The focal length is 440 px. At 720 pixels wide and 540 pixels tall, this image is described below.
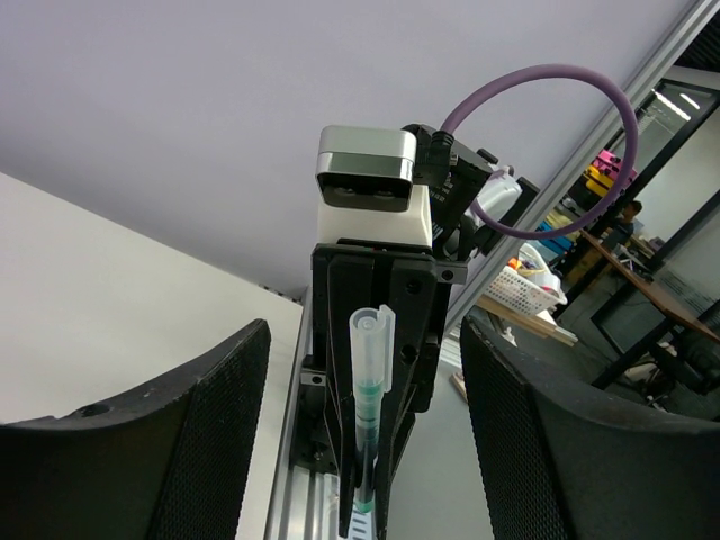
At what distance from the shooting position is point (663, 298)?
322.3 cm

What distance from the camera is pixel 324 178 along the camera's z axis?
0.622ft

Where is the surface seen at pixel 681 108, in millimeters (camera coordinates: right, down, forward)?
(3228, -1679, 4472)

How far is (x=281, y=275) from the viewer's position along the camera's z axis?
34.32 inches

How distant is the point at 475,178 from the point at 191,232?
67.5 centimetres

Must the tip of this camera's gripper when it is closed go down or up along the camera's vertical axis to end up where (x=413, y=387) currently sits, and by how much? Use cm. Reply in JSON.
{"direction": "down", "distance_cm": 4.5}

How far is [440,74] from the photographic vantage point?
696 millimetres

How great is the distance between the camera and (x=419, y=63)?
687 millimetres

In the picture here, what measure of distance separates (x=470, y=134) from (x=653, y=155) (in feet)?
15.703

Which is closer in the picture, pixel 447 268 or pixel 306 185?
pixel 447 268

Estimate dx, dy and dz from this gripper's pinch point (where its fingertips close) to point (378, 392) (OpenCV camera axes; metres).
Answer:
(0.006, 0.024, 0.008)

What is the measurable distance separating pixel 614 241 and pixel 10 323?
4.345 metres

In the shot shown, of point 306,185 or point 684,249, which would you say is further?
point 684,249

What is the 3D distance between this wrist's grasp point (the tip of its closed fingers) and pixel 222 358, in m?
0.054

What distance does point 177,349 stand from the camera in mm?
604

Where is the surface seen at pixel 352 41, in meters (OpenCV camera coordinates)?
(-0.021, -0.353, 0.669)

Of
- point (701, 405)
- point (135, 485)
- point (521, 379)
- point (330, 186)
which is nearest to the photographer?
point (135, 485)

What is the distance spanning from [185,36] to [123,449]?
2.458ft

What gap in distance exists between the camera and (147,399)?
8.3 cm

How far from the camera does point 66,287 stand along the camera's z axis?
0.587 metres

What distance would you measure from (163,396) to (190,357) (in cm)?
56.6

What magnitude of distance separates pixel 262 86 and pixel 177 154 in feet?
0.628

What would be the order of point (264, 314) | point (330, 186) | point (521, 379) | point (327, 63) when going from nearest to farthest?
point (521, 379)
point (330, 186)
point (327, 63)
point (264, 314)

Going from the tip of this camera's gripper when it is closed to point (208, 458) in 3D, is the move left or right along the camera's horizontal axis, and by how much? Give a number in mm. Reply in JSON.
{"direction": "left", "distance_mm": 32}

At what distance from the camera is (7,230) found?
61.1 centimetres

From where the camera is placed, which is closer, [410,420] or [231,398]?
[231,398]

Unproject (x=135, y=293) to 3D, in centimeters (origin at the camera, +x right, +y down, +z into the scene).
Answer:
(-33.9, 3.1, 64.4)
